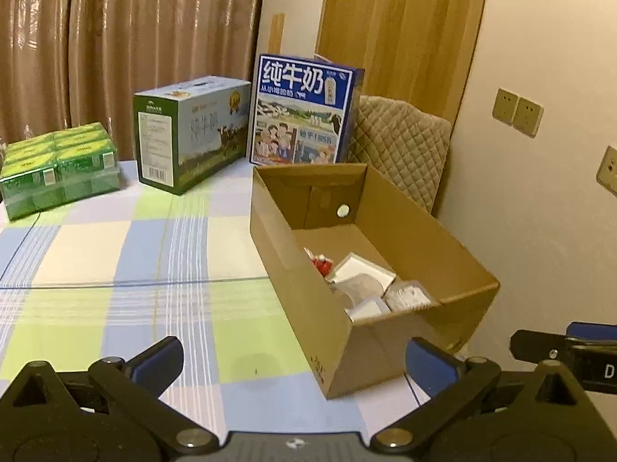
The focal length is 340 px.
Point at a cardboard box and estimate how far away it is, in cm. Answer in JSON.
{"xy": [294, 206], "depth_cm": 58.7}
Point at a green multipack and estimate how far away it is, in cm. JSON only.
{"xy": [47, 171], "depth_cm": 52.2}
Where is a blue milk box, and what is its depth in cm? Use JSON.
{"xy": [307, 100], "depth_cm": 69.3}
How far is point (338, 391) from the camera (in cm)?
35.5
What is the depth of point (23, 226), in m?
0.515
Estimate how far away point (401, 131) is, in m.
0.868
